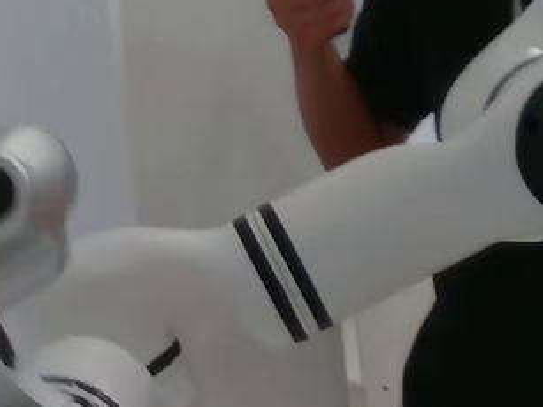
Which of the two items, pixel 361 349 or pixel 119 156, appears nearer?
pixel 119 156

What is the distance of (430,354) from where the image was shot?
112.4cm

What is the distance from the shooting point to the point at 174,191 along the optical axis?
1.580 m

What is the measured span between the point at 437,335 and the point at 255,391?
58.4cm

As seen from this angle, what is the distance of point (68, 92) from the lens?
0.756 metres

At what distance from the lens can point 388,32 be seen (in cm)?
109.1

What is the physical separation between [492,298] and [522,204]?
1.593 feet

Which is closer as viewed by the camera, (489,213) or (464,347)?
(489,213)

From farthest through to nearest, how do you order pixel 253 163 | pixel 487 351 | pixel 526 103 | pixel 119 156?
1. pixel 253 163
2. pixel 487 351
3. pixel 119 156
4. pixel 526 103

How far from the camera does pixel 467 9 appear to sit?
1023 millimetres

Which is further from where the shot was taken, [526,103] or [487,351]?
[487,351]

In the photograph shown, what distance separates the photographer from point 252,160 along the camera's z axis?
63.56 inches

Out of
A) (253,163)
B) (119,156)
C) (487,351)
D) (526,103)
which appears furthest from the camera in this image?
(253,163)

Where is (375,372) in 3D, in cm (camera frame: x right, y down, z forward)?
(16.7, 27.3, 178.2)

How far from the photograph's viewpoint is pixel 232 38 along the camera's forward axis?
5.285 feet

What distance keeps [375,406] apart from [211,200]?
1.484 ft

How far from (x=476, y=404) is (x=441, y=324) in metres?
0.084

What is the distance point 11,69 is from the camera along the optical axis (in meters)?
0.749

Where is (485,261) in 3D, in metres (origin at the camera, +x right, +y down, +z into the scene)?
(0.200, 0.054, 1.046)

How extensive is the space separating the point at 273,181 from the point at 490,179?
1052 mm

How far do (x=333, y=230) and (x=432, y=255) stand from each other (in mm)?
55

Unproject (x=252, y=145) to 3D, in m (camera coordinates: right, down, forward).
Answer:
(-0.029, -0.086, 1.614)

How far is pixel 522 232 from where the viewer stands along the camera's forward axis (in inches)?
23.17
